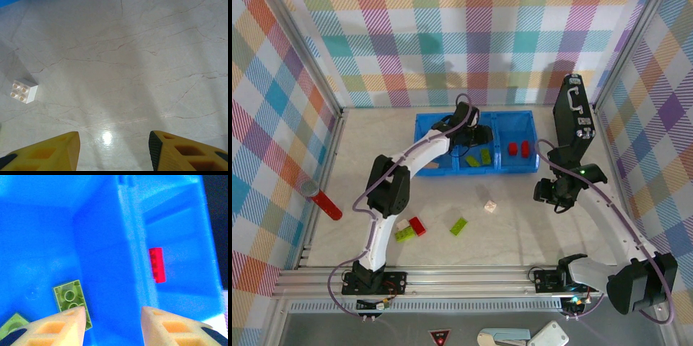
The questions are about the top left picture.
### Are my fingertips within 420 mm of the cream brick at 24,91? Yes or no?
Yes

